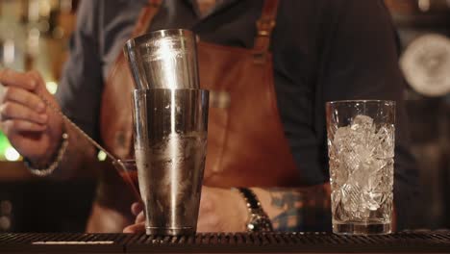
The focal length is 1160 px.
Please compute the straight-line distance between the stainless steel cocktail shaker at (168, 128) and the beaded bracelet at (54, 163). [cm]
That's roughly 61.2 centimetres.

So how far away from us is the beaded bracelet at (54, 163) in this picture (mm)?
The camera is 1812 millimetres from the beaded bracelet at (54, 163).

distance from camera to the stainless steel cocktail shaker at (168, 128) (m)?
The depth is 1.239 metres.

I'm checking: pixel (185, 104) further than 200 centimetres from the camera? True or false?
false

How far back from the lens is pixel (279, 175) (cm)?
Close to 175.3 centimetres.

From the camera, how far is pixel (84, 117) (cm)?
The camera is 192.1 centimetres from pixel (84, 117).

